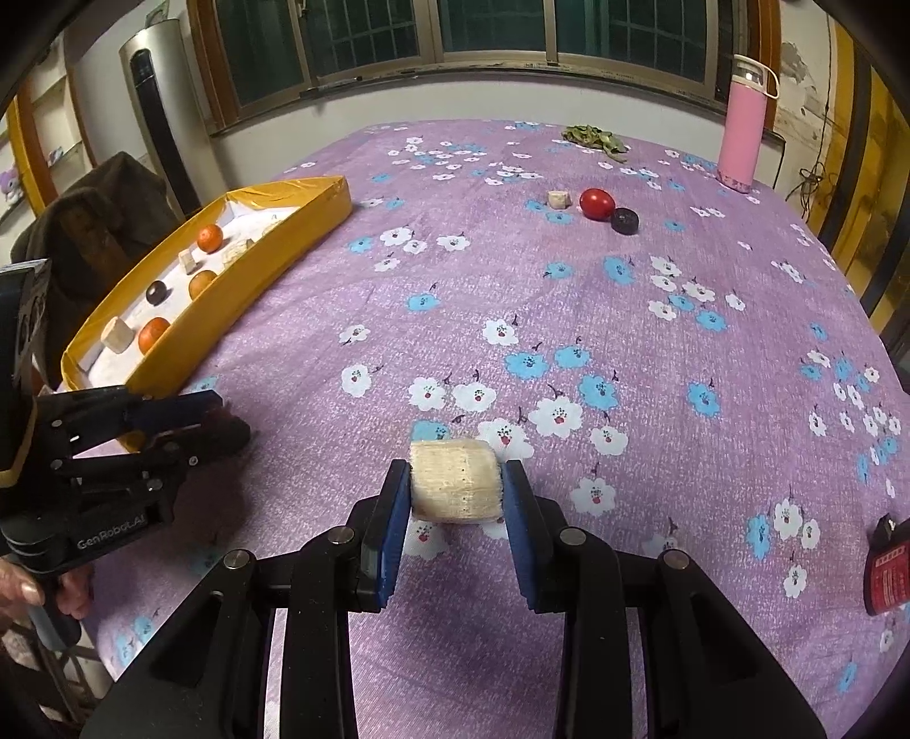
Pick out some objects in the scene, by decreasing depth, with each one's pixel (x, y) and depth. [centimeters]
- green leafy vegetable: [590, 137]; 41.5 cm
- orange cherry tomato: [210, 238]; 30.4 cm
- yellow tray: [322, 203]; 27.2 cm
- red tomato: [595, 203]; 25.4 cm
- black round fruit: [625, 221]; 24.5 cm
- orange cherry tomato: [204, 278]; 23.5 cm

